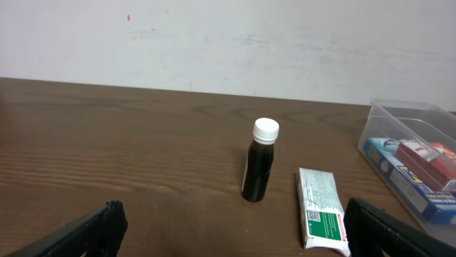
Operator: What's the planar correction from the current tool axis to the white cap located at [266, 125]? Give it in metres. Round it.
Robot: right by 0.04 m, down by 0.04 m
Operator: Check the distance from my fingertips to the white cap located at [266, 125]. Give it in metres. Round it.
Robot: about 0.19 m
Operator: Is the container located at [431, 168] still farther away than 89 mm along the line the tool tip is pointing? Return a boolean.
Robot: true
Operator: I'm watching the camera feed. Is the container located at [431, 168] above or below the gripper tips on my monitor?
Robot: above
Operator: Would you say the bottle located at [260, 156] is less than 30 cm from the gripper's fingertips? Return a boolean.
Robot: true
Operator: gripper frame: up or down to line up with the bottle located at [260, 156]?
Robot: down
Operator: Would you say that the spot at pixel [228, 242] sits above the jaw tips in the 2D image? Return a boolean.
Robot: false
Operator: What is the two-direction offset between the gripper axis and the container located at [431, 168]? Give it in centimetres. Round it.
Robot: right by 26 cm, down by 10 cm
